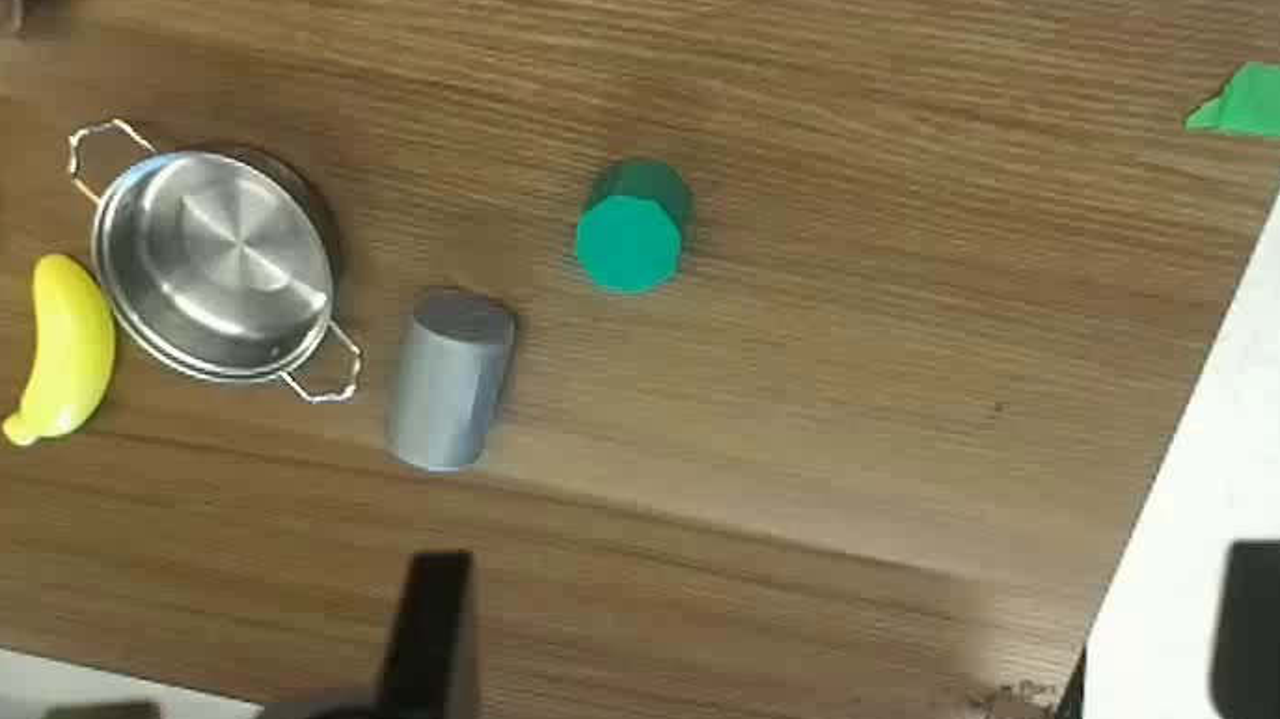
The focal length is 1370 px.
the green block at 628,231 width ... 3.8cm
